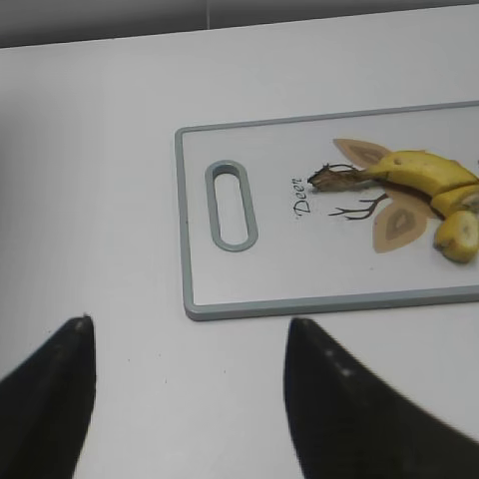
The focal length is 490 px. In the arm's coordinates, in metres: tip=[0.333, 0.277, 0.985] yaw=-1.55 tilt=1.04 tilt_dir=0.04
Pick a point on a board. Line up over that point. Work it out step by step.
Board: pixel (257, 289)
Spot straight below the gripper: below the image
Offset right in the image ≈ 0.054 m
Offset up in the image ≈ 0.157 m
Image right, in the arm's axes = (cos(yaw), sin(yaw)) = (cos(-1.55), sin(-1.55)) = (0.021, -1.000)
Image up, in the arm's axes = (-sin(yaw), cos(yaw)) = (1.000, 0.021)
Move = offset right × image right + offset up × image up = 0.054 × (0.021, -1.000) + 0.157 × (1.000, 0.021) = (0.158, -0.051) m
New position = tip + move = (0.333, 0.277) + (0.158, -0.051) = (0.491, 0.226) m
Length of the move = √(0.158² + (-0.051)²) = 0.166 m
Already lined up (within 0.02 m)? 0.166 ≥ 0.02, so no
